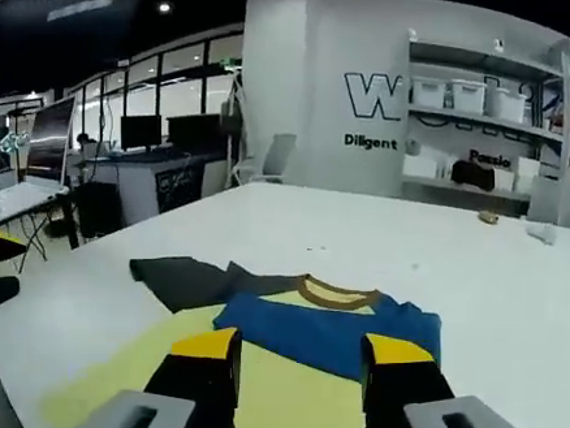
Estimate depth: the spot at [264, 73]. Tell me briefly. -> 8.2 feet from the camera.
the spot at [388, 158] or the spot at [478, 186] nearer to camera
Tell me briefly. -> The spot at [478, 186].
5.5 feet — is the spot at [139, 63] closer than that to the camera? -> Nope
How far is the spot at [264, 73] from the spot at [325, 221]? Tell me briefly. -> My estimate is 7.4 feet.
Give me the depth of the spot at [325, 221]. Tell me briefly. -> Depth: 2.5 feet.
